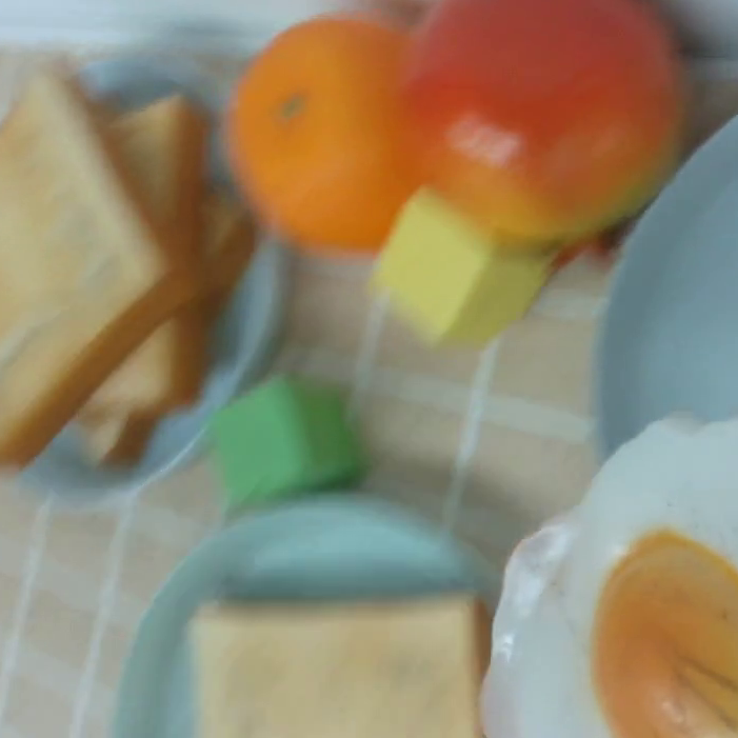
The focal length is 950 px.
Disregarding distance from the camera, which is smaller: the green cube at (284, 438) or the top toast slice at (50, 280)? -> The green cube.
Seen in the photo, is the green cube at (284, 438) positioned left or right of the top toast slice? -> Right.
Does the top toast slice need to move down or up in the image so that it reaches the green cube at (284, 438)? -> Down.
